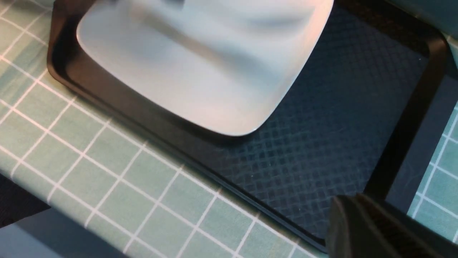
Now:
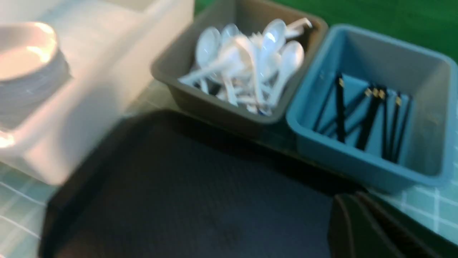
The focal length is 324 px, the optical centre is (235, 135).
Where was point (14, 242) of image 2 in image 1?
[20, 48]
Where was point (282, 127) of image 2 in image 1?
out of view
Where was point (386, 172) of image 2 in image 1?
out of view
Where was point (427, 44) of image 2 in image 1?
out of view
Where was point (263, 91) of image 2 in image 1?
out of view
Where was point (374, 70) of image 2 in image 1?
out of view
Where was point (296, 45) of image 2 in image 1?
out of view
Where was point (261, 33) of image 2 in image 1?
out of view
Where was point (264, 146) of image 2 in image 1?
out of view
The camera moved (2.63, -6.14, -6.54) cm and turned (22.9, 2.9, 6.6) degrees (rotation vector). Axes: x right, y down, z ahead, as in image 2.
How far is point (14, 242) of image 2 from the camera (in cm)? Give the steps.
Same point in image 1: (20, 48)
Lens distortion: small
Without the rotation = (20, 48) rotated by (-22.9, -2.9, -6.6) degrees = (-3, 206)
Shift in y = 206 − 242 = -36 px
Pixels from centre = 206 − 135 = 71 px
Depth = (focal length × move down − pixels from centre × move ahead) / shift = (324 × (-6.14) − 71 × (-6.54)) / (-36) = (-1989.36 − (-464.34)) / (-36) = -1525.02 / (-36) = 42.4 cm
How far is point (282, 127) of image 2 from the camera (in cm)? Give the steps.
Same point in image 1: out of view, so can't triangulate
Estimated depth ≈ 58.9 cm
